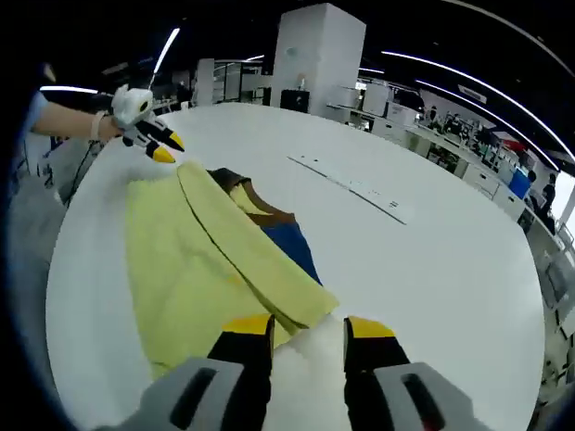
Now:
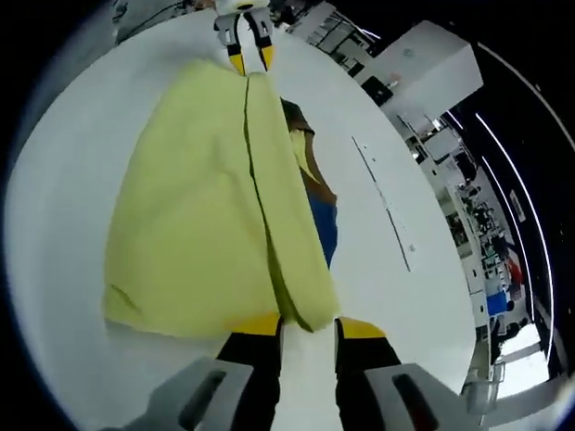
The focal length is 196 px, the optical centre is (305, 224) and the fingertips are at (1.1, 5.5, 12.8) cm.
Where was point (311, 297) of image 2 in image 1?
[302, 305]
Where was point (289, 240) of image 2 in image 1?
[265, 271]
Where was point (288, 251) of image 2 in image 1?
[268, 279]
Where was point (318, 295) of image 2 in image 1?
[308, 301]
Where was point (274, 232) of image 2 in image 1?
[248, 275]
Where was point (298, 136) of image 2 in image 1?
[237, 191]
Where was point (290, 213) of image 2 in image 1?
[256, 251]
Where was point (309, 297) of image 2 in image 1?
[300, 307]
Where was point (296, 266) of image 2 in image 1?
[279, 286]
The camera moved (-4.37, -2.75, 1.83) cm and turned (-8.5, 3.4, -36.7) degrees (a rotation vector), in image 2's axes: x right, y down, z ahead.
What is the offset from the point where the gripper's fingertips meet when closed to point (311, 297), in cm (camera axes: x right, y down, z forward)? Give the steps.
Match in image 1: (302, 305)
Lens distortion: small
With the camera's turn undone = (302, 305) rotated by (8.5, -3.4, 36.7) degrees = (254, 255)
Shift in x = 254 − 311 = -57 px
Pixels from centre = 254 − 305 = -51 px
Depth = (focal length × move right − pixels from centre × move ahead) / shift = (196 × (-4.37) − (-51) × 1.83) / (-57) = (-856.52 − (-93.33)) / (-57) = -763.19 / (-57) = 13.4 cm
Right of the camera ≈ 0.4 cm
Down from the camera ≈ 5.2 cm
From the fingertips = (right, down, depth) − fingertips = (0.4, 5.2, 13.4) − (1.1, 5.5, 12.8) = (-0.7, -0.3, 0.6) cm
Would the fingertips close on that exact spot? maybe
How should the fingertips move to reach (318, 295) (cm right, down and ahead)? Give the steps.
Match in image 1: (308, 301)
Lens distortion: small
With the camera's turn undone = (308, 301) rotated by (8.5, -3.4, 36.7) degrees = (261, 255)
Shift in x = 261 − 318 = -57 px
Pixels from centre = 261 − 305 = -44 px
Depth = (focal length × move right − pixels from centre × move ahead) / shift = (196 × (-4.37) − (-44) × 1.83) / (-57) = (-856.52 − (-80.52)) / (-57) = -776 / (-57) = 13.6 cm
Right of the camera ≈ 0.9 cm
Down from the camera ≈ 5.2 cm
From the fingertips = (right, down, depth) − fingertips = (0.9, 5.2, 13.6) − (1.1, 5.5, 12.8) = (-0.2, -0.3, 0.8) cm
Would the fingertips close on that exact spot? maybe
